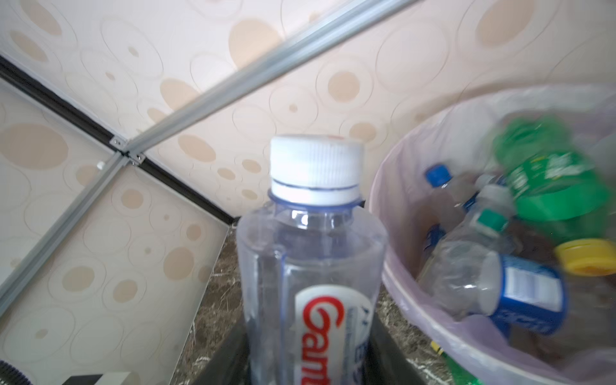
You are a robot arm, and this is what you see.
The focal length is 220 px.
[request] Give the depth of the white cap at pixel (315, 163) relative to the camera.
[reply] roughly 0.061 meters
[request] What depth would a depth sensor at the camera report for the green bottle at pixel (559, 190)?
[reply] roughly 0.191 meters
[request] What's your best estimate of how long the white cap at pixel (315, 163) is?
[reply] roughly 0.028 meters
